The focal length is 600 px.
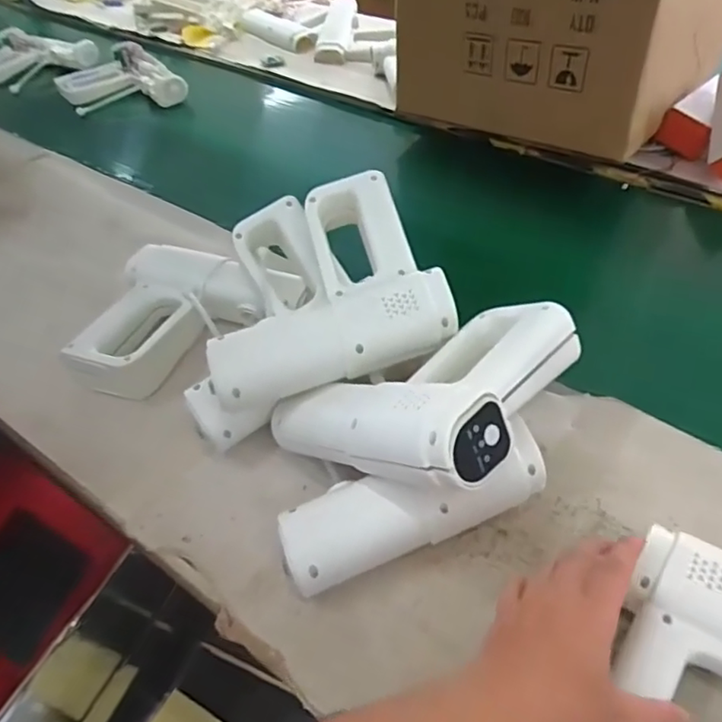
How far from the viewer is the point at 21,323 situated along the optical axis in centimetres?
84.6

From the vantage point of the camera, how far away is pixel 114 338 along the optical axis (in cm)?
63.9

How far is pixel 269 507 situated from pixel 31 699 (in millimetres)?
659

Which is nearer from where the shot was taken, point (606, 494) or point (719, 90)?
point (606, 494)

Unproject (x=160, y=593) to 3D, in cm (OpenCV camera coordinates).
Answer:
(-31.9, 36.9, 99.3)

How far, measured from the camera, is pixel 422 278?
20.26 inches

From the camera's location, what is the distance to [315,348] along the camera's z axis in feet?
1.683

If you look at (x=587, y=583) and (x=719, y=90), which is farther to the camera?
(x=719, y=90)

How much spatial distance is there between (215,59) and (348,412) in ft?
3.720

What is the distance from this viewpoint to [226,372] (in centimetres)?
49.7

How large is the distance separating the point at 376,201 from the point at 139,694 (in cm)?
99.0

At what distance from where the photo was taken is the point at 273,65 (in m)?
1.232

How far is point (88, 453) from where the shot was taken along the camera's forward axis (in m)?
0.576

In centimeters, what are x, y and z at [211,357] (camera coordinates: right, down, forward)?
(-12.2, -0.4, 50.2)

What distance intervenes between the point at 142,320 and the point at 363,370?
27.9 cm

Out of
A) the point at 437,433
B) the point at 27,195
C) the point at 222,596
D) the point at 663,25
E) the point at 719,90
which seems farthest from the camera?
the point at 27,195

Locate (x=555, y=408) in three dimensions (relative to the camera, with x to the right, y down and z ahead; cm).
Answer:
(18.5, 4.5, 56.8)

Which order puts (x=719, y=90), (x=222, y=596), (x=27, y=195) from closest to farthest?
(x=222, y=596), (x=719, y=90), (x=27, y=195)

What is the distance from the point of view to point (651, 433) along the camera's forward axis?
1.739 ft

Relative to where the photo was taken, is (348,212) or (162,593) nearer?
(348,212)

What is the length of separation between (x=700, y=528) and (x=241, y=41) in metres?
1.372

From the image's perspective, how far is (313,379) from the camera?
51.9cm

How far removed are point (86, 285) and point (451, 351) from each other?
67.1 cm
